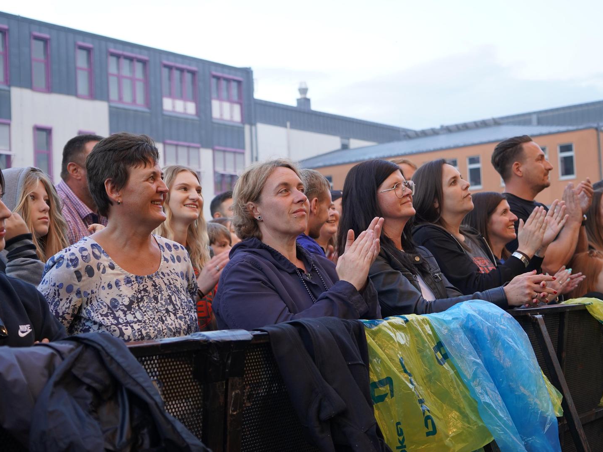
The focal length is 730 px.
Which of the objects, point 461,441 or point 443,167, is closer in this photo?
point 461,441

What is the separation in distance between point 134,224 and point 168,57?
95.3 ft

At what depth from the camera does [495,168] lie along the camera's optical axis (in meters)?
6.46

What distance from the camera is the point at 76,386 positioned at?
6.30 feet

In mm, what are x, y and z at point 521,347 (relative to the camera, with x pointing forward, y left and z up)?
(3303, -1007, -558)

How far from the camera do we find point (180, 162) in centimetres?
3111

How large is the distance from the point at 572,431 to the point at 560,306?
680 mm

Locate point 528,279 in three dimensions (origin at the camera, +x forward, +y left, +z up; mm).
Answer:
(3867, -1219, -287)

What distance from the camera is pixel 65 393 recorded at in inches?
73.8

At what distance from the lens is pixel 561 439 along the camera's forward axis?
12.6 ft

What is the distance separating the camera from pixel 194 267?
509 cm

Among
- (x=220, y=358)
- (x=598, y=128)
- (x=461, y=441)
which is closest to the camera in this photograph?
(x=220, y=358)

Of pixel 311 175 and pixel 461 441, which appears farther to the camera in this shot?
pixel 311 175

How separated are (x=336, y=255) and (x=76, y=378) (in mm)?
3174

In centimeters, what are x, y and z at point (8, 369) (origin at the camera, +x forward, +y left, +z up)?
(182, 73, -36)

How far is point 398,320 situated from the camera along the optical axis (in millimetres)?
3044

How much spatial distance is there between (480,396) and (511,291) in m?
0.98

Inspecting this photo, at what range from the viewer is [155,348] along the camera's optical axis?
2.16 m

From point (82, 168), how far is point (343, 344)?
10.3 ft

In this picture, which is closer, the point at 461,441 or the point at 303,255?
the point at 461,441

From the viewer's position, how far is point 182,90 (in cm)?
3166

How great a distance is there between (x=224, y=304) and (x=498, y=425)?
128cm

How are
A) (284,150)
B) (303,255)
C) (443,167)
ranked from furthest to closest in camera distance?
(284,150) → (443,167) → (303,255)
